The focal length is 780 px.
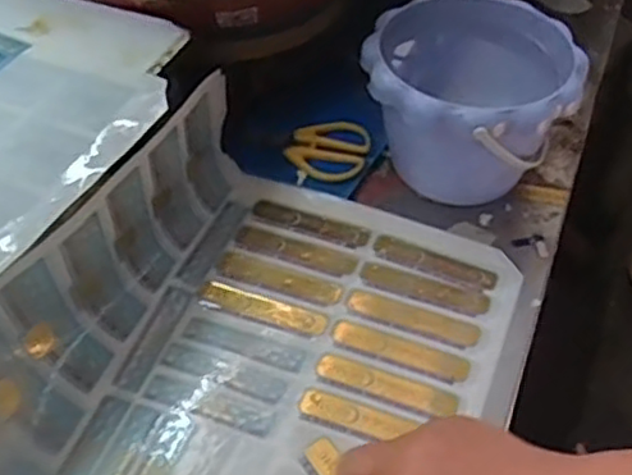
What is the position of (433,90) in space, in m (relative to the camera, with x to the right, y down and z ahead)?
(0.106, -0.133, 0.704)

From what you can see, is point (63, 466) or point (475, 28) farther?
point (475, 28)

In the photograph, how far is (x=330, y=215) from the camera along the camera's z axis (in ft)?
1.970

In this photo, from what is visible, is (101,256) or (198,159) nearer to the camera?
(101,256)

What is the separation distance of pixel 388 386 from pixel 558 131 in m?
0.298

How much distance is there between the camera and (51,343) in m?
0.482

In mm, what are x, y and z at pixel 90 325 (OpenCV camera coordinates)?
(-144, 57, 507)

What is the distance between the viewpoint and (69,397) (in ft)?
1.587

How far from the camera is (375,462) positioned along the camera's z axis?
1.180ft

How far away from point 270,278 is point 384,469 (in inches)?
9.10

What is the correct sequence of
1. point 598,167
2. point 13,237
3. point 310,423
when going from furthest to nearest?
point 598,167 > point 310,423 > point 13,237

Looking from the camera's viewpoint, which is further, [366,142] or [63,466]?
[366,142]

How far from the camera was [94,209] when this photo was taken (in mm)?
474

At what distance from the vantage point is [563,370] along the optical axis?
2.596ft

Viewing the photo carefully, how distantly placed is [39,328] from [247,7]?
0.833ft

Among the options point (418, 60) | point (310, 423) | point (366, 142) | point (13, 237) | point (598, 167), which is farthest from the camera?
point (598, 167)

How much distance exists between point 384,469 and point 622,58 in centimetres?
108.5

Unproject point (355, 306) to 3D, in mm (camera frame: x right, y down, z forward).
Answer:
(28, 48, 541)

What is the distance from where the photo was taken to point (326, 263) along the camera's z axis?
568mm

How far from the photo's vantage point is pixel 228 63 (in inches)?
23.51

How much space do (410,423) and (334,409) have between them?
4.8 centimetres

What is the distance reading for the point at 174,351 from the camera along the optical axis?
520 millimetres

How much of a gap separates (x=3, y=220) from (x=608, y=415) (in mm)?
608
